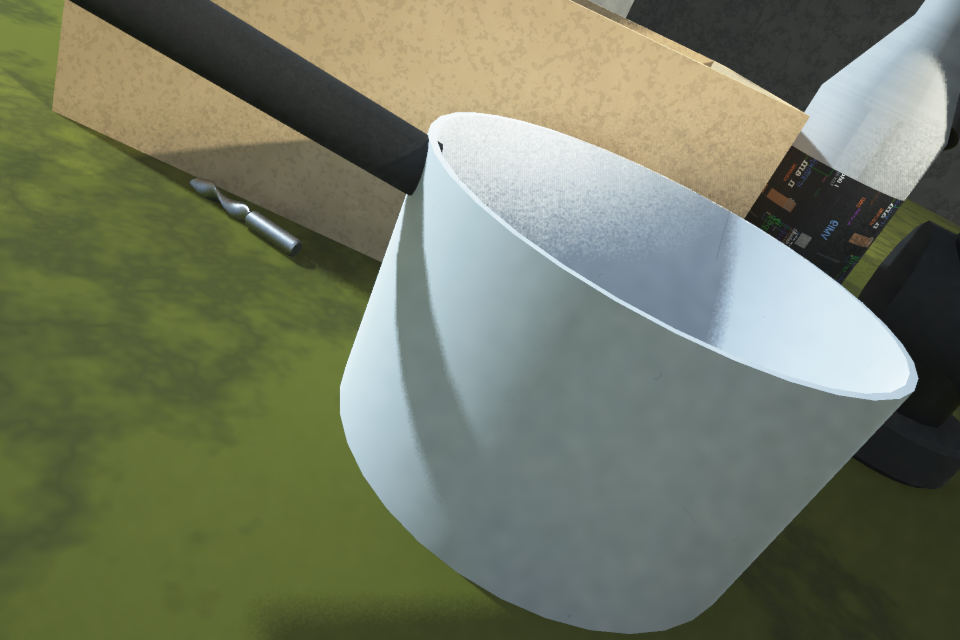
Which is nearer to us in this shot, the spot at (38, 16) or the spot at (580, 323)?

The spot at (580, 323).

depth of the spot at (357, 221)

Approx. 0.398 m.

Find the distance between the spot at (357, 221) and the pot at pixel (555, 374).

Approx. 0.235 m.

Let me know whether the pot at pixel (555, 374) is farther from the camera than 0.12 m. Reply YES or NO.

YES.

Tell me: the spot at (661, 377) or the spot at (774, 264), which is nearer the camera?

The spot at (661, 377).

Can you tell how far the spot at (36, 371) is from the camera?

Approx. 0.235 m.

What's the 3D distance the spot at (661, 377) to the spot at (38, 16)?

Approx. 0.562 m.

